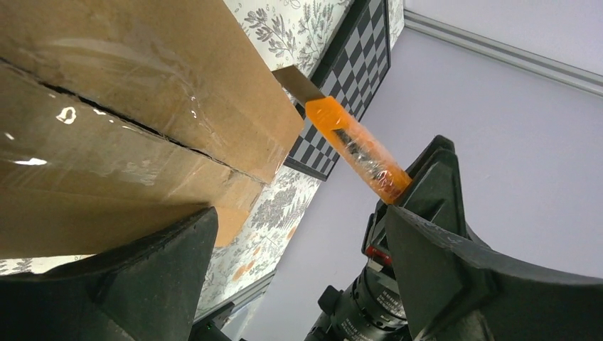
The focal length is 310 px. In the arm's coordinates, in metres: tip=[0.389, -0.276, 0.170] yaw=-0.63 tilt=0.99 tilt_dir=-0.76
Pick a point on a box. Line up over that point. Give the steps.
Box: at (158, 58)
Where the gripper would land: (246, 180)
Error right in the picture ≈ -0.013 m
Error up in the picture ≈ 0.079 m
Picture right, in the arm's axes = (cos(yaw), sin(yaw)) = (cos(-0.63), sin(-0.63)) = (0.808, -0.589)
Picture up, in the arm's axes = (-sin(yaw), cos(yaw)) = (0.589, 0.808)
Move = error right × picture right + error up × picture up = -0.013 × (0.808, -0.589) + 0.079 × (0.589, 0.808) = (0.036, 0.071) m
Target = tip + move = (0.389, -0.276) + (0.036, 0.071) = (0.425, -0.205) m
Length of the move = √(0.036² + 0.071²) = 0.080 m
Lined up already (within 0.02 m)? 0.080 ≥ 0.02, so no
